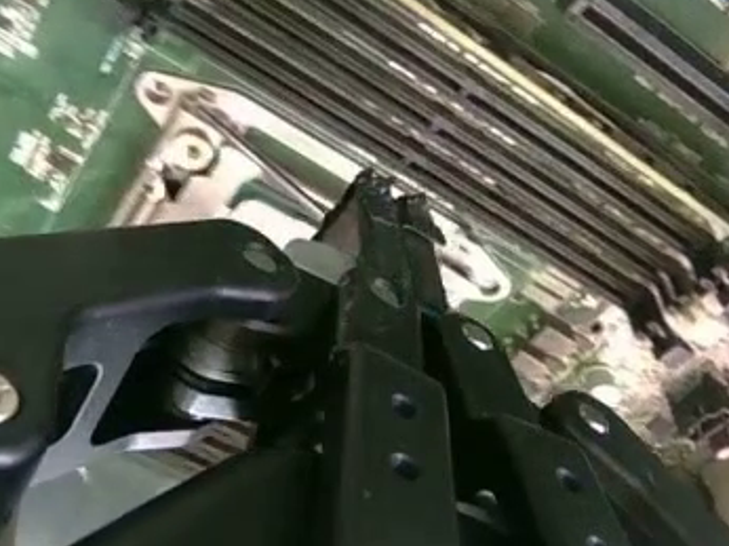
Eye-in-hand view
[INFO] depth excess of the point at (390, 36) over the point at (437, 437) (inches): 3.2
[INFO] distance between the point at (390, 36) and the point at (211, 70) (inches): 1.6
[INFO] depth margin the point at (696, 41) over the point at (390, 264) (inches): 1.6
